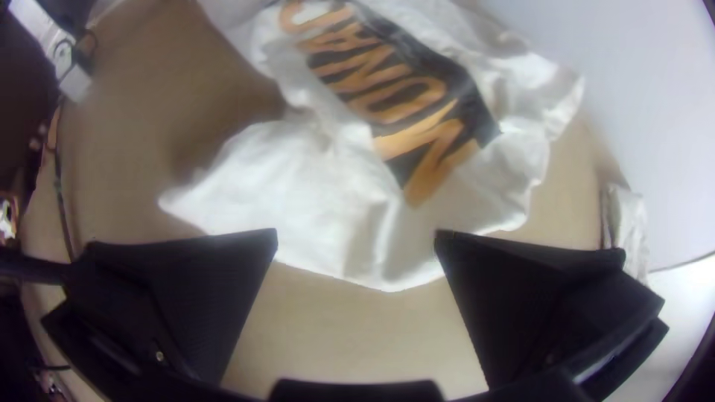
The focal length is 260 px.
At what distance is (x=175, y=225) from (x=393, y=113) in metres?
0.227

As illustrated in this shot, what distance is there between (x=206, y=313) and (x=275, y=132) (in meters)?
0.157

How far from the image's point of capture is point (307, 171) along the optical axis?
19.8 cm

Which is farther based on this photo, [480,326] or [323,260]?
[323,260]

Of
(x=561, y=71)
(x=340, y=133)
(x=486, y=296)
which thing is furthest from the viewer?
(x=561, y=71)

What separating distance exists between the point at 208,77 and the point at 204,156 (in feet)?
0.344

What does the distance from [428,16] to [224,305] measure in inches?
13.52

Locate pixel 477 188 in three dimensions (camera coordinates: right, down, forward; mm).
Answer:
(117, 18, 233)

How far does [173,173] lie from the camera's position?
8.28 inches

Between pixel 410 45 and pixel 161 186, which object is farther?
pixel 410 45

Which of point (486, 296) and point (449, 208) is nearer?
point (486, 296)

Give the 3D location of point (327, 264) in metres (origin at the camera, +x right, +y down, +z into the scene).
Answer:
(-0.025, 0.077, 0.199)

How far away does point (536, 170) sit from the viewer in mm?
227

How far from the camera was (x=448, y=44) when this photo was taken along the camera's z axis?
0.831 ft

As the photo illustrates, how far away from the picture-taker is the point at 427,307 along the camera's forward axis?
19.5 cm

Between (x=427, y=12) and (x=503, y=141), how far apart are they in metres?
0.199

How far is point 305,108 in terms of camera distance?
0.700ft

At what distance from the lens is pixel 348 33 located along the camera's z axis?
0.292 meters

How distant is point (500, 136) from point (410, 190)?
4.54 inches

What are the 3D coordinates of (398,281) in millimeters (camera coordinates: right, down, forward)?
(34, 92, 197)

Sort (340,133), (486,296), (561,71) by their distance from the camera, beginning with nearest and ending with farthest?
(486,296)
(340,133)
(561,71)

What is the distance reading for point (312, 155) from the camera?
0.199 metres

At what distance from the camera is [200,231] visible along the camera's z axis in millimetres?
196
